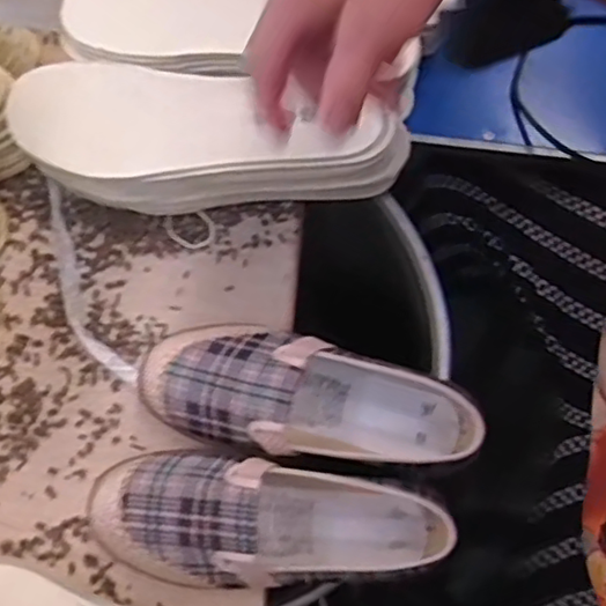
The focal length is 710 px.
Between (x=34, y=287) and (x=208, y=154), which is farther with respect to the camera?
(x=34, y=287)

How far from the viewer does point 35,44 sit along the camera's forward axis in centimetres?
57.3

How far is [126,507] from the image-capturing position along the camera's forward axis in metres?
0.452

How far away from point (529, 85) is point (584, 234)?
138 millimetres

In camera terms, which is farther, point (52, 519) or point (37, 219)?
point (37, 219)

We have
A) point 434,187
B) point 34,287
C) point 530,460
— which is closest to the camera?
point 34,287

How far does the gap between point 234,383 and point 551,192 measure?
357 millimetres

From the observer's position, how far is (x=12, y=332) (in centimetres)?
54.3

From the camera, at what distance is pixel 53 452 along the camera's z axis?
1.700 feet

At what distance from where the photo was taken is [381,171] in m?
0.509

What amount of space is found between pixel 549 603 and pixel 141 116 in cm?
47.4

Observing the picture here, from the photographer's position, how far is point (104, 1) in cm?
52.5

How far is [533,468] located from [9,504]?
2.022 ft

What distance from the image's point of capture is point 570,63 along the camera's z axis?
0.551 meters

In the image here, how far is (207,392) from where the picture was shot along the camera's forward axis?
18.47 inches

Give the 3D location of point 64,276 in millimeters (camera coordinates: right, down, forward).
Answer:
(-183, -20, 548)

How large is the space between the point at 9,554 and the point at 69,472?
0.068 m

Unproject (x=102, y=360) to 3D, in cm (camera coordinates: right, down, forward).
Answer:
(-14.7, 4.2, 52.3)

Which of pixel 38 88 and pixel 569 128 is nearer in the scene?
pixel 38 88

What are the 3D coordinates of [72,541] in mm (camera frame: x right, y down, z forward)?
(-163, 169, 502)

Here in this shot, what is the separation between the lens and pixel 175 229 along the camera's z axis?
552 mm

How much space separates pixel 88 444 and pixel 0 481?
6.7cm

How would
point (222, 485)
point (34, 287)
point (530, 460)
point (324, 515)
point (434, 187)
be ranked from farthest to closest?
point (530, 460) → point (434, 187) → point (34, 287) → point (324, 515) → point (222, 485)
